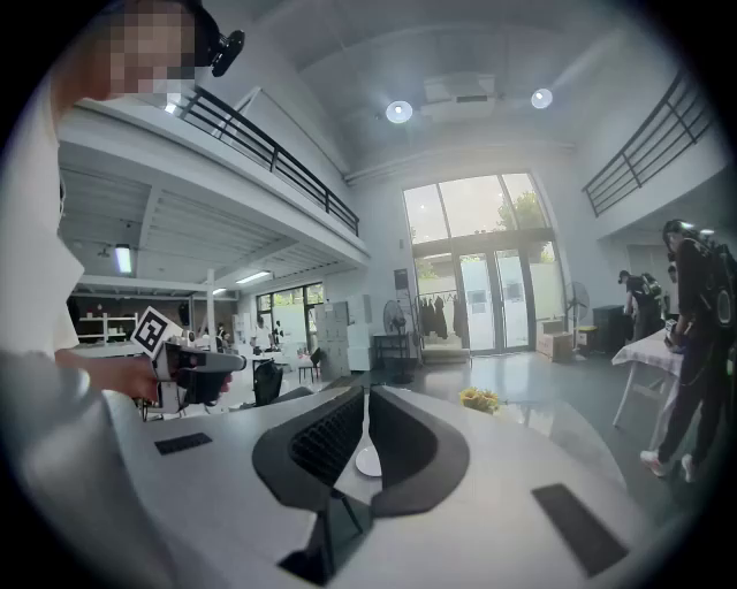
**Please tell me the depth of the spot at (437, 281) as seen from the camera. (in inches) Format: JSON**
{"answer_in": 148.2}

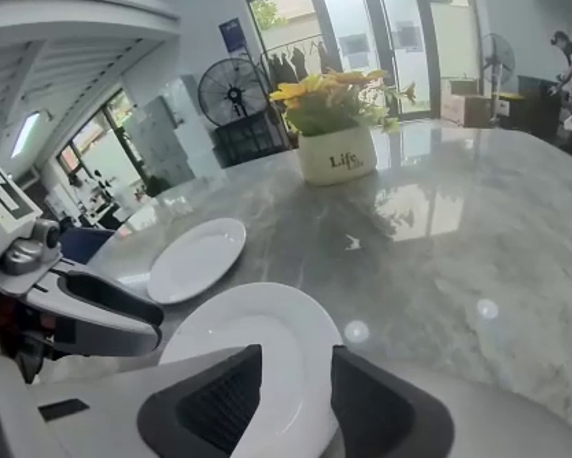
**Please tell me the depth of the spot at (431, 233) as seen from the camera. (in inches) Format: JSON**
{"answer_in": 7.0}

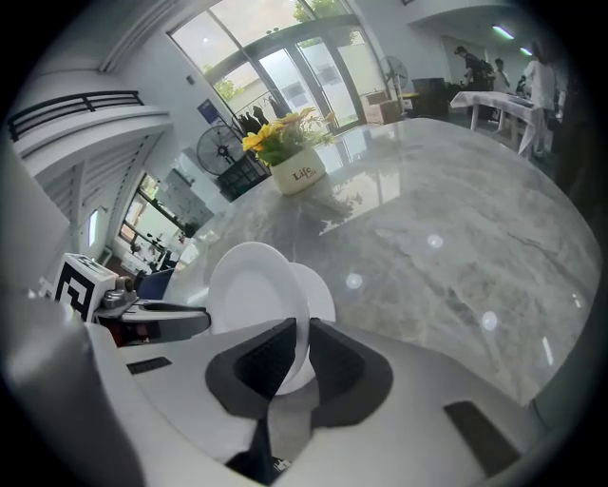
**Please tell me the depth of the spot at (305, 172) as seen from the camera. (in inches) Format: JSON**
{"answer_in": 11.4}

